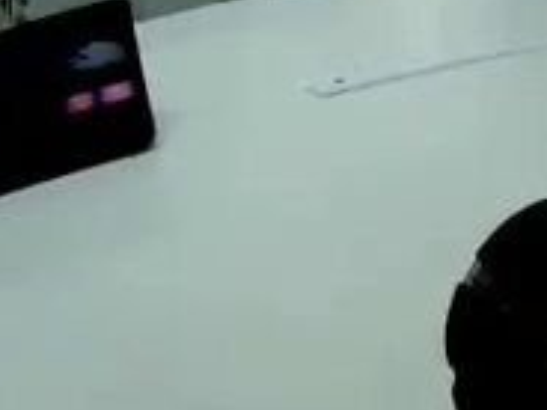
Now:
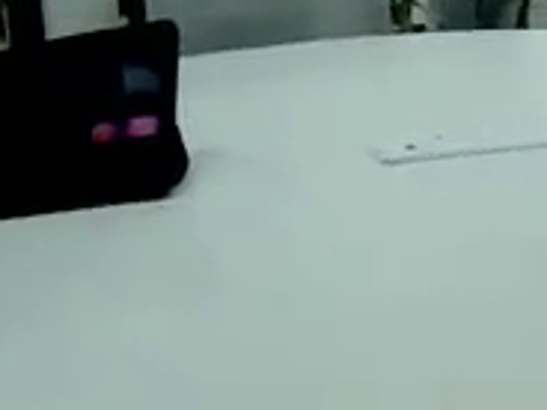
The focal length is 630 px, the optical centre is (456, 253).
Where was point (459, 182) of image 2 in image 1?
[389, 103]
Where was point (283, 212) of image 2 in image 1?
[261, 143]
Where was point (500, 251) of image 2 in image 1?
[447, 143]
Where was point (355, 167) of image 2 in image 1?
[298, 104]
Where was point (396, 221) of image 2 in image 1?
[357, 135]
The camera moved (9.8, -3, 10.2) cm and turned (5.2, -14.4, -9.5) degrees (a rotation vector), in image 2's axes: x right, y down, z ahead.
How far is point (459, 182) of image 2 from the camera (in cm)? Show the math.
In image 1: (389, 103)
Lens distortion: small
Without the rotation = (389, 103) rotated by (-5.2, 14.4, 9.5) degrees = (568, 165)
Parallax in x = 568 - 459 = 109 px
Pixels from centre = 568 - 456 = 112 px
Depth = (focal length · move right - pixels from centre · move ahead) / parallax = (630 · 9.8 - 112 · 10.2) / 109 = (6174 - 1142.4) / 109 = 5031.6 / 109 = 46.2 cm
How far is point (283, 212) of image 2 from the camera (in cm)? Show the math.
In image 1: (261, 143)
Lens distortion: too large to triangulate
Depth ≈ 41.3 cm
